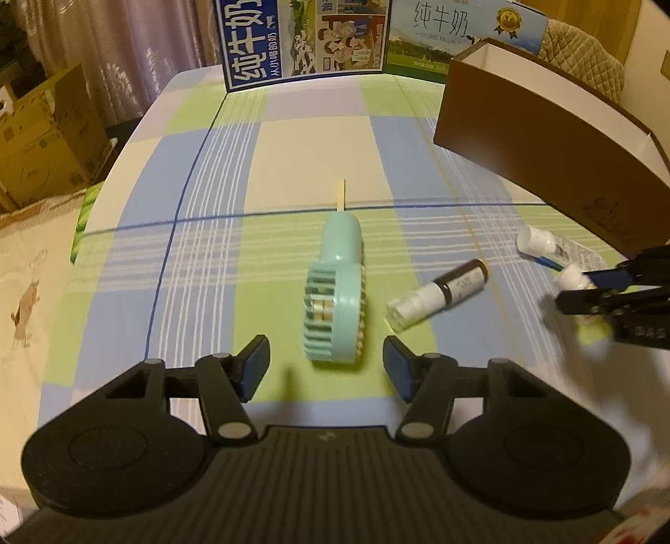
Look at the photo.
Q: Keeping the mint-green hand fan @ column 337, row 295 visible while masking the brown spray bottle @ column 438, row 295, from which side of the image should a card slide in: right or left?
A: right
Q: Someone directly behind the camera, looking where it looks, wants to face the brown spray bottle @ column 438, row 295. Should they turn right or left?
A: right
